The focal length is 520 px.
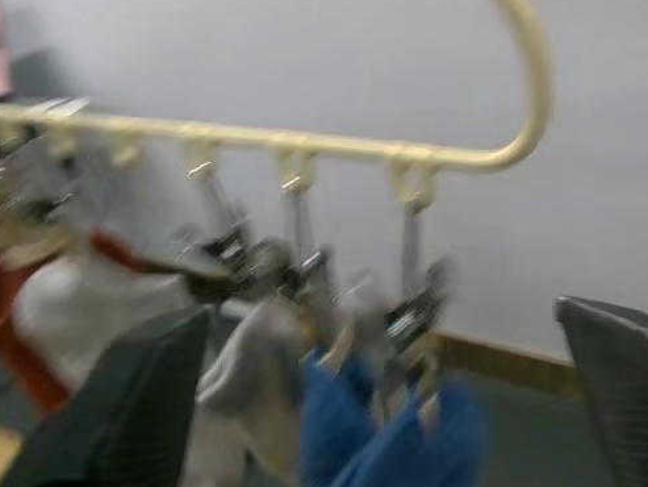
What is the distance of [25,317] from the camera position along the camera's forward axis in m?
0.320

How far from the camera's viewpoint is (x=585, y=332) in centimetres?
9.3

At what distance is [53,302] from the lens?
12.53 inches

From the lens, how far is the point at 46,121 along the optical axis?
0.850 feet

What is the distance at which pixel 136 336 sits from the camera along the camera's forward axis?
0.274 feet

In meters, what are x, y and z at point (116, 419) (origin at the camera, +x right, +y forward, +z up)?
(-0.027, 0.066, -0.023)

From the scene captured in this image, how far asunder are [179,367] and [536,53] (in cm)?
17.0

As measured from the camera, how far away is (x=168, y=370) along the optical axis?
0.079 metres

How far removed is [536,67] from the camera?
18.9 cm

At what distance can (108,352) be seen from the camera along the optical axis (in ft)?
0.264

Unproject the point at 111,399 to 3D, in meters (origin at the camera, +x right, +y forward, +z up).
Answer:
(-0.029, 0.068, -0.021)

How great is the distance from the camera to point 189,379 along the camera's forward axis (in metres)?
0.089

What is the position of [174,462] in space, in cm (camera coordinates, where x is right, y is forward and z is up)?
(-2.4, 8.0, -3.5)
